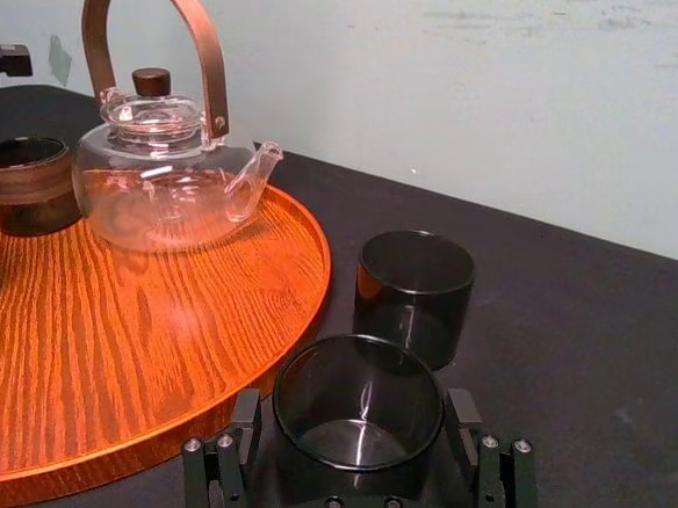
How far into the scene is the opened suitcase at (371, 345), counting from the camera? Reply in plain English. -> I can't find the opened suitcase in this picture.
